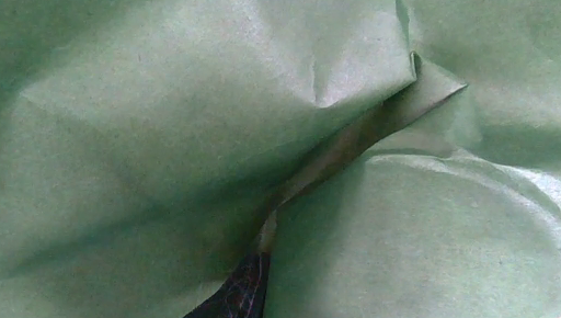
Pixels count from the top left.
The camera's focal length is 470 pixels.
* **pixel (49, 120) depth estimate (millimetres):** 137
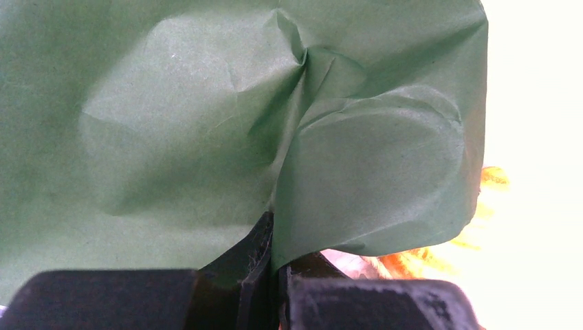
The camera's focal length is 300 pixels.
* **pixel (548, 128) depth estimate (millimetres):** 219
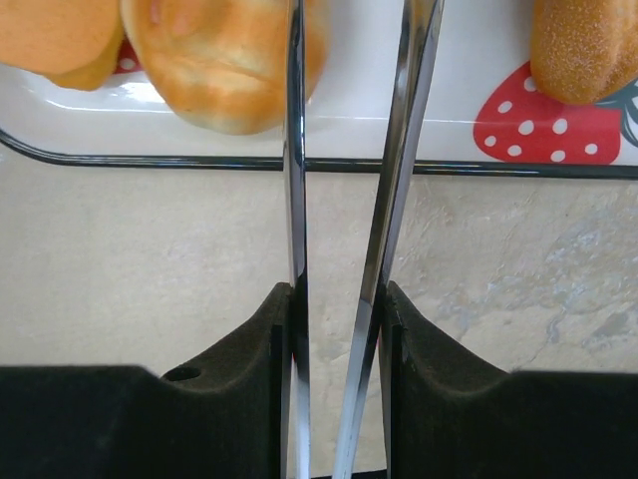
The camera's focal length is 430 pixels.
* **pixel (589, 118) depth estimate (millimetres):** 196
